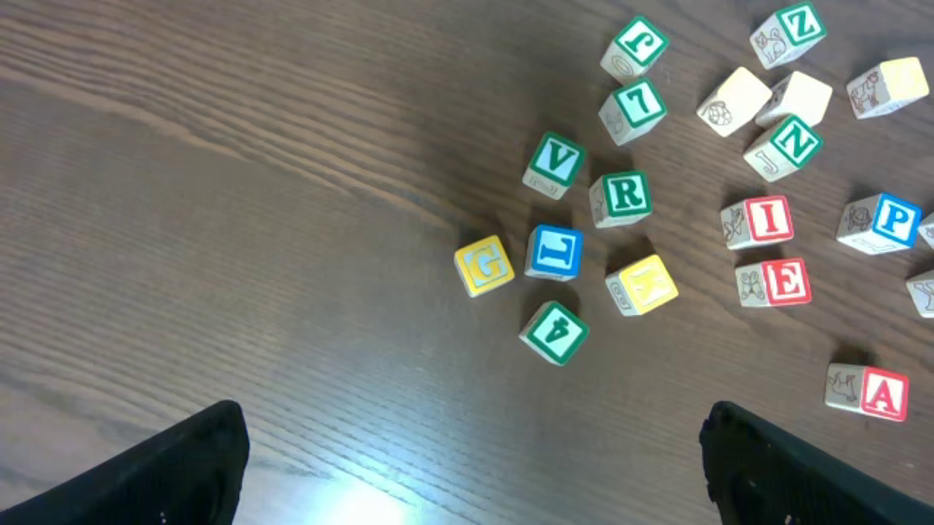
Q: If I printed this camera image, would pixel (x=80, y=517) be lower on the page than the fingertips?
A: yes
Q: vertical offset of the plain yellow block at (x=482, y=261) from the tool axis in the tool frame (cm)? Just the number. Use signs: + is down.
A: 5.9
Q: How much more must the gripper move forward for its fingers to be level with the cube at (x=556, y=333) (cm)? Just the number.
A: 17.6
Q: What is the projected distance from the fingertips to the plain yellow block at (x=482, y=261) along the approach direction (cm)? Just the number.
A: 19.9
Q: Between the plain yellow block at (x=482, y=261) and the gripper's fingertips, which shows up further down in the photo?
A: the gripper's fingertips
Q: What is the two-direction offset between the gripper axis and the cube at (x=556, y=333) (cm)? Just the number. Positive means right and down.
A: 5.4, 9.7
